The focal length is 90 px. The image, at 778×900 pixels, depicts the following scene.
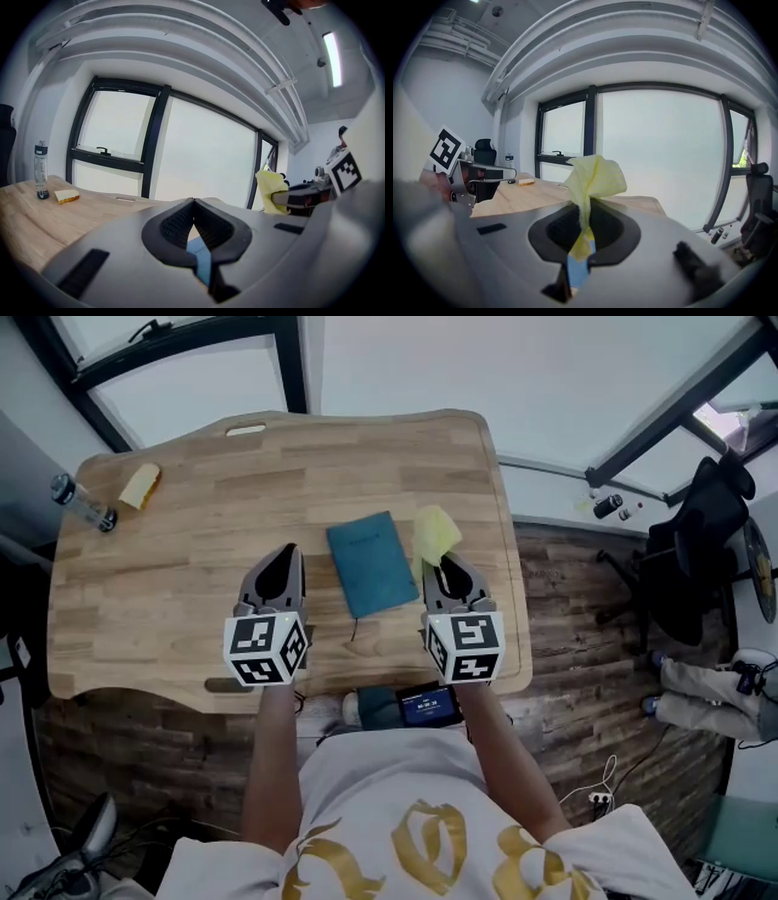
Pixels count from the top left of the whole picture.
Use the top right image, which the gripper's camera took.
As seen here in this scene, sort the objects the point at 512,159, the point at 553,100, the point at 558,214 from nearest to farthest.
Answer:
the point at 558,214 < the point at 512,159 < the point at 553,100

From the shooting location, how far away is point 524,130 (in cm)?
113.0

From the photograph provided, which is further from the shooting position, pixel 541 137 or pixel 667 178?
pixel 541 137

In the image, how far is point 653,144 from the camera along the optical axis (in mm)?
771

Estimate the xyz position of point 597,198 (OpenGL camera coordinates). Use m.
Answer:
(0.012, -0.052, -0.098)

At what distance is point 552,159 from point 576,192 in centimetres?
121.9

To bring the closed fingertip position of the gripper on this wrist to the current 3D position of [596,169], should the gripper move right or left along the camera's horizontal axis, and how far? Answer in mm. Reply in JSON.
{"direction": "right", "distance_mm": 19}

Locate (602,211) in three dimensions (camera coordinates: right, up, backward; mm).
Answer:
(15, -53, -75)

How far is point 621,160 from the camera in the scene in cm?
90.8

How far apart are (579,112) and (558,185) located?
34.00 inches

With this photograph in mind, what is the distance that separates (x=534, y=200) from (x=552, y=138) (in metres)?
0.984

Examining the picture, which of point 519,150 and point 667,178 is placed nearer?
point 667,178

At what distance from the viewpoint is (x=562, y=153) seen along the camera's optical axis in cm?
121.6

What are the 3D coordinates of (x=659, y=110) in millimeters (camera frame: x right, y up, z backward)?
(730, 447, -727)

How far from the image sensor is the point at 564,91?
1035 millimetres

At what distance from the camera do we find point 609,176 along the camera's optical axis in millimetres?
107

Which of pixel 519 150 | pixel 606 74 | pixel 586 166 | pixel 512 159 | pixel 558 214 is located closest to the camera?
pixel 558 214

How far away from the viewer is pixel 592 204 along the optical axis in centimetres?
9.0

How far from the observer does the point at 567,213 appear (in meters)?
0.067

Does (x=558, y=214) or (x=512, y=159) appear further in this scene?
(x=512, y=159)

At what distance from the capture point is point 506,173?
0.159 metres

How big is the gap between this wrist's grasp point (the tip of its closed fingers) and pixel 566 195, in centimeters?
52.6

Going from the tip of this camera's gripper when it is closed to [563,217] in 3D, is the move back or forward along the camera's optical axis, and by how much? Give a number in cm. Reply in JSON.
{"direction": "back", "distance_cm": 4.3}

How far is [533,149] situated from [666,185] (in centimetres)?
177.0

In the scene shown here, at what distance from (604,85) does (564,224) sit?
1.198m

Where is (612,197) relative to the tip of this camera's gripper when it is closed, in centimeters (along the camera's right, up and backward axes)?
(16.9, -23.6, -43.8)

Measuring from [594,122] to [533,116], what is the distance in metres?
0.997
